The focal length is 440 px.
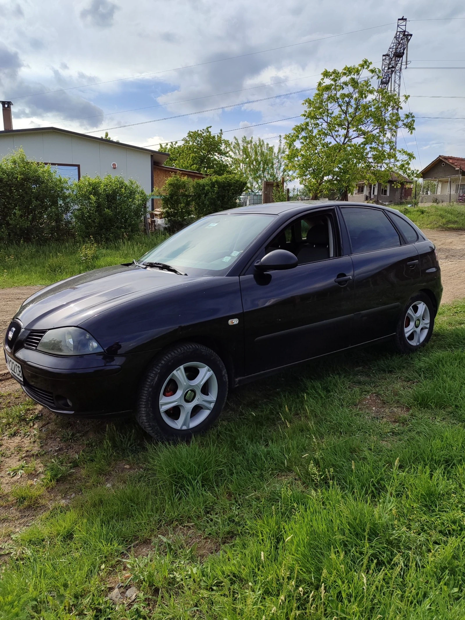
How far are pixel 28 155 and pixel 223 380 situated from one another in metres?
19.0

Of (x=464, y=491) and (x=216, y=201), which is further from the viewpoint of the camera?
(x=216, y=201)

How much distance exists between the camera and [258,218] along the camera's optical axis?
153 inches

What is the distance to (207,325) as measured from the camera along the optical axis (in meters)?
3.06

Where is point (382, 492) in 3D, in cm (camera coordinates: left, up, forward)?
(-79, -96, 230)

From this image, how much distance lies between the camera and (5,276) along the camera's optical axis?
9.06m

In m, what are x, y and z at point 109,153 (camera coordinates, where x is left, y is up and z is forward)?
(5.53, 7.06, 19.75)

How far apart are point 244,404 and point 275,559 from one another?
1.80 meters

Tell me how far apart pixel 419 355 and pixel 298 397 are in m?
1.59

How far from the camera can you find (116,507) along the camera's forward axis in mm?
2377

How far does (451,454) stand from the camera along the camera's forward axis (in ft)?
8.56

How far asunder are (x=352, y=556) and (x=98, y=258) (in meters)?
9.47

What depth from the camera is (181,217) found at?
14.4 metres

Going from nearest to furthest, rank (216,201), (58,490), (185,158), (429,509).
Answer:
(429,509)
(58,490)
(216,201)
(185,158)

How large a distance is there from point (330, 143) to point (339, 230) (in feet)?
46.1

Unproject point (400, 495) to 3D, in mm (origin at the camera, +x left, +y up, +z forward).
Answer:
(-887, -975, 2309)

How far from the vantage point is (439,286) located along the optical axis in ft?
16.2

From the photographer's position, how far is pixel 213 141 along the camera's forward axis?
146 ft

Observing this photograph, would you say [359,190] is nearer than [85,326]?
No

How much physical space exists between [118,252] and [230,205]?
535 centimetres

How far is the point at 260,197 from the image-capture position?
16984 mm

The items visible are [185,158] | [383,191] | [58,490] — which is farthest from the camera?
[383,191]

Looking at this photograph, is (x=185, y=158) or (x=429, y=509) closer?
(x=429, y=509)
